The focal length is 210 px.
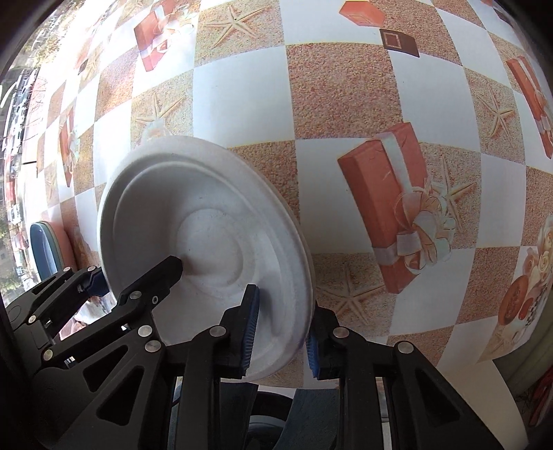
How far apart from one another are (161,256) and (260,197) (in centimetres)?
11.1

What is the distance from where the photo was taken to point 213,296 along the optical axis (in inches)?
5.97

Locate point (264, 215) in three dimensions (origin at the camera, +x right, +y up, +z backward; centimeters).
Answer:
(-0.5, 0.7, -8.4)

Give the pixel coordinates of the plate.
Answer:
(207,222)

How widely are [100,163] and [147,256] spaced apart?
0.134 metres

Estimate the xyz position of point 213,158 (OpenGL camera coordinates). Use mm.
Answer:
(-27, 32, -83)

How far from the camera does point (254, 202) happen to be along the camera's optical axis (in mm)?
83

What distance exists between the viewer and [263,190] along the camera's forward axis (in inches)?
3.24

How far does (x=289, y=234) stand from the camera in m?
0.085

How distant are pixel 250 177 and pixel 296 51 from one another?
10.9 centimetres

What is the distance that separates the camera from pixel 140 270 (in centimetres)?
14.3

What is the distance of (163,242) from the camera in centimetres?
14.4

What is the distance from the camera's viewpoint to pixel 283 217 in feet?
0.276

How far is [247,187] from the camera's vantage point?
0.083m
